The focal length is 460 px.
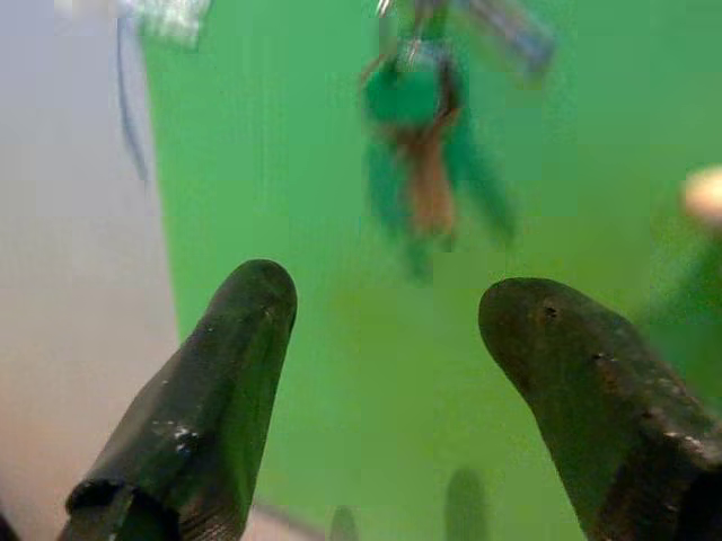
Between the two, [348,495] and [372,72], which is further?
[348,495]

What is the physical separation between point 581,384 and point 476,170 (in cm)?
7.8

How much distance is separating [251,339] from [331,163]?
0.091m

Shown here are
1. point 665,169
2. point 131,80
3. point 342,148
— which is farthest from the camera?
point 131,80

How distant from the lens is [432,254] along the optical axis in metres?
0.150

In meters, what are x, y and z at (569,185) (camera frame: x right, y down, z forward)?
(0.058, -0.022, 0.127)

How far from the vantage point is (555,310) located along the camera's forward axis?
0.078 meters

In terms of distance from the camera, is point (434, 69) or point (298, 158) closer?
point (434, 69)

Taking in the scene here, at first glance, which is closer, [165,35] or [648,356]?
[648,356]

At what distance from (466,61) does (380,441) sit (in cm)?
15.8

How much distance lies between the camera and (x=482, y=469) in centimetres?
18.7

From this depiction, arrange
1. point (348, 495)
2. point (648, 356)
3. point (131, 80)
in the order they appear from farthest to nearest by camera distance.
point (348, 495) > point (131, 80) > point (648, 356)

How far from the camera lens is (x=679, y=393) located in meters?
0.060

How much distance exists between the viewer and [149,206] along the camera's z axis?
195 mm

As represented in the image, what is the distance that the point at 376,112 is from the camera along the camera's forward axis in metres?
0.130

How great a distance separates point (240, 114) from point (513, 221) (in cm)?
9.5

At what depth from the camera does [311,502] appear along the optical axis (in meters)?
0.244

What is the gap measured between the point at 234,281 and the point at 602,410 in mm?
65

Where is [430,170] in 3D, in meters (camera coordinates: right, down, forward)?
(0.021, -0.028, 0.137)

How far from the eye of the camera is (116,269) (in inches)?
8.97

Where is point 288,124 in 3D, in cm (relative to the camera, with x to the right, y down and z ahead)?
(-2.4, -4.5, 14.8)

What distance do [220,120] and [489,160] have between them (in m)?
0.091

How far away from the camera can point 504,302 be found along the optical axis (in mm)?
93
